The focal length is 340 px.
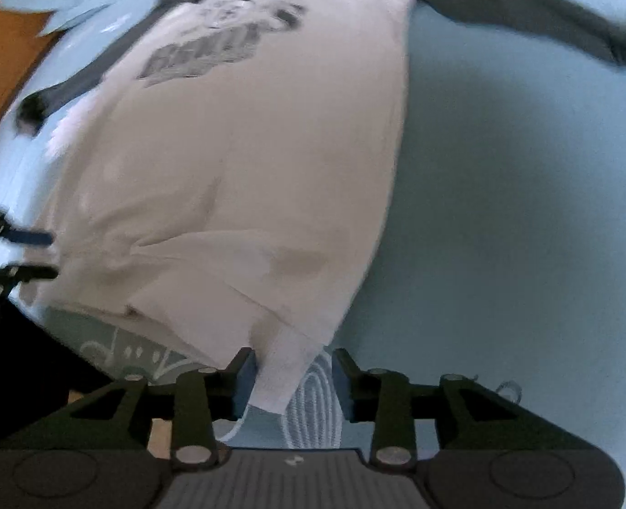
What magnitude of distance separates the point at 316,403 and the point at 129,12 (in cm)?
91.3

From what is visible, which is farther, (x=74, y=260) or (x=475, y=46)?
(x=74, y=260)

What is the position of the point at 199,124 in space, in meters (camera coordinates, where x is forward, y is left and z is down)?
(0.270, 0.098, -0.116)

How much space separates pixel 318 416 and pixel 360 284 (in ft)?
0.24

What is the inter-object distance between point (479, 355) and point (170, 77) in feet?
1.28

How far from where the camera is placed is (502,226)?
16.5 centimetres

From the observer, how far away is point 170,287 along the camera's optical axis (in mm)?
206

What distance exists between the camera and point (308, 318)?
17.2 centimetres

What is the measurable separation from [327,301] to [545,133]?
0.18m

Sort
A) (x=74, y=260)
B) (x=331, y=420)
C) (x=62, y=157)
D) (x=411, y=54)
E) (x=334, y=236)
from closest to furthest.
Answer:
(x=331, y=420) < (x=334, y=236) < (x=411, y=54) < (x=74, y=260) < (x=62, y=157)

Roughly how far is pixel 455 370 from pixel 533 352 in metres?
0.04

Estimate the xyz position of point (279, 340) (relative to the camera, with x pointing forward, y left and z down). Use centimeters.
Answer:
(17.0, 1.7, 4.4)

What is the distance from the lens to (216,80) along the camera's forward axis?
0.29 metres

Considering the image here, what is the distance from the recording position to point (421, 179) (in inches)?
7.44

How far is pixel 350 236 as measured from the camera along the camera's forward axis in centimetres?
18.3

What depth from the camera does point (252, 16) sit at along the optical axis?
1.043ft

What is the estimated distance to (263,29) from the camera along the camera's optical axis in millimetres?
298

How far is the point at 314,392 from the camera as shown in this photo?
0.17 meters

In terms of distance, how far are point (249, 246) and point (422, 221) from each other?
0.329 ft

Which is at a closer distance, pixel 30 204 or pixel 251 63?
pixel 251 63

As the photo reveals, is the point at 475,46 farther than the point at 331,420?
Yes

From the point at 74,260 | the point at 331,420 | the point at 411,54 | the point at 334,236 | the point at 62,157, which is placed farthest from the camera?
the point at 62,157

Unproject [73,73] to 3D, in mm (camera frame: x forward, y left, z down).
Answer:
(549, 538, -432)
